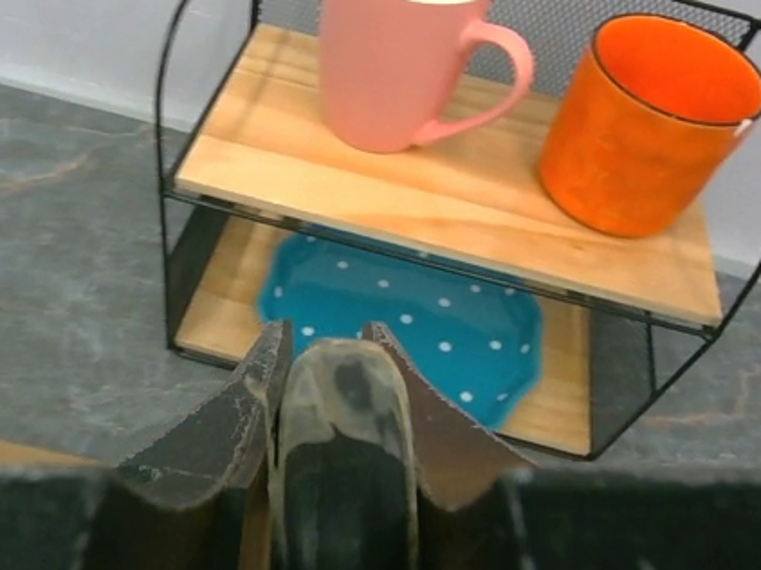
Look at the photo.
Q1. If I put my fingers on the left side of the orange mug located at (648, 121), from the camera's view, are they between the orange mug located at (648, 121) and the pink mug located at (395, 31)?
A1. yes

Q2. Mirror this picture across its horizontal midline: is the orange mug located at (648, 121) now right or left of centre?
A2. right

